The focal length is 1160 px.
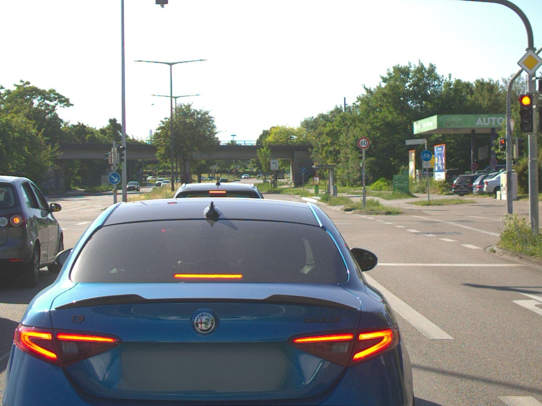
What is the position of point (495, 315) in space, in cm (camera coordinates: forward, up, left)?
(1354, -131, -261)

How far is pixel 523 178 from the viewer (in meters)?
60.2

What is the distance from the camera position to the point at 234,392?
4593mm

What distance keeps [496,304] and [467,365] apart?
16.7 feet

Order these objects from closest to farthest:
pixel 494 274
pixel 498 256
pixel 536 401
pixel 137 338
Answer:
pixel 137 338 < pixel 536 401 < pixel 494 274 < pixel 498 256

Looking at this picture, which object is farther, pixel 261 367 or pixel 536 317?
pixel 536 317

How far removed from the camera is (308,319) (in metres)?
4.59

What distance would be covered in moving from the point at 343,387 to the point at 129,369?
2.81ft

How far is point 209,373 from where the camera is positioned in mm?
4590

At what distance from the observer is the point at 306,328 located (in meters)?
4.62

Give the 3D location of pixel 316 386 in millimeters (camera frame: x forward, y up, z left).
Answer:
(4614, -724, -180)

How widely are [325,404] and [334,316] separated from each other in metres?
0.35

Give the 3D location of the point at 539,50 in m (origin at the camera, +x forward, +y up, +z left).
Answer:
(24.73, 3.21, -5.70)

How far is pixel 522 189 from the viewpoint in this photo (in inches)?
2374

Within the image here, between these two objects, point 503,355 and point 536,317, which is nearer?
point 503,355

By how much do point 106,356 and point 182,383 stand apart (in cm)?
35

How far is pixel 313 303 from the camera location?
15.9 feet

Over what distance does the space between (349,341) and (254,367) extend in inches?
15.4

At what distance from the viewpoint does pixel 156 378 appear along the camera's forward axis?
15.0 feet

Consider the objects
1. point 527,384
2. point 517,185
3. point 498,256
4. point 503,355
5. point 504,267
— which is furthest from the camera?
point 517,185

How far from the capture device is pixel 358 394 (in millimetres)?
4629

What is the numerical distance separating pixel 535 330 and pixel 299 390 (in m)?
8.06

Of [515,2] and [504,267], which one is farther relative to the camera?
[515,2]
